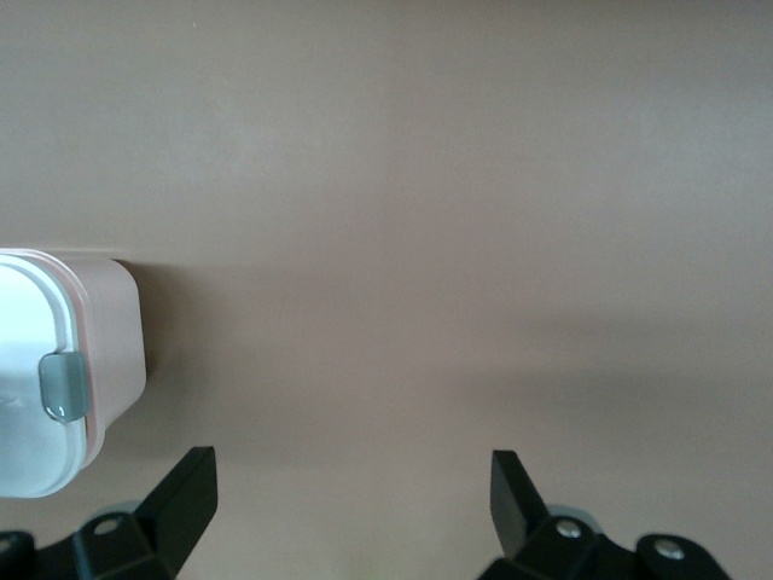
### how much to nudge the hand left or right for the lid
Use mm. Number only. Use signs: + is right.
-312

### camera to the lid distance pls
Use mm. Number only.
436

